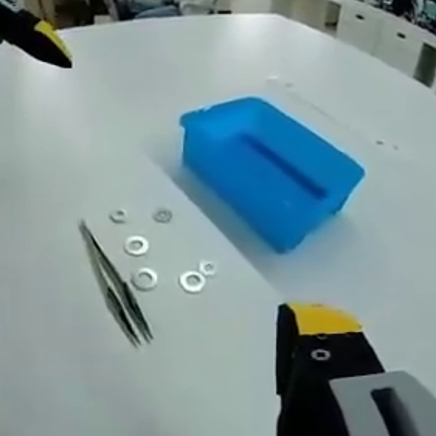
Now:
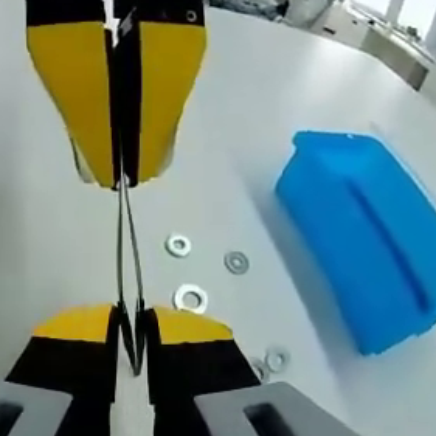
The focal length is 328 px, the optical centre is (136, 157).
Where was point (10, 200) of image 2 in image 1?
[2, 223]
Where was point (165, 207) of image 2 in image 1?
[99, 195]
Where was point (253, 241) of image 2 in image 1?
[172, 199]
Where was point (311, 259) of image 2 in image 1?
[220, 200]
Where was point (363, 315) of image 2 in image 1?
[267, 225]
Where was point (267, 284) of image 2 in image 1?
[188, 224]
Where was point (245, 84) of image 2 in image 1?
[149, 86]
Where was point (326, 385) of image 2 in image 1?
[253, 279]
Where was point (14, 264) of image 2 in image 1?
[19, 259]
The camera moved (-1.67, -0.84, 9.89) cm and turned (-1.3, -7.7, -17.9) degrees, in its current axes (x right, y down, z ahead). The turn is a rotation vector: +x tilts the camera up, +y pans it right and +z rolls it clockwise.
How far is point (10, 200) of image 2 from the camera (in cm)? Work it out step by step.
Match in image 1: (2, 223)
Lens distortion: too large to triangulate
Depth ≈ 19.1 cm
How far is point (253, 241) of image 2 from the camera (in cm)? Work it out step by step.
Match in image 1: (172, 199)
Lens distortion: too large to triangulate
Depth ≈ 20.4 cm
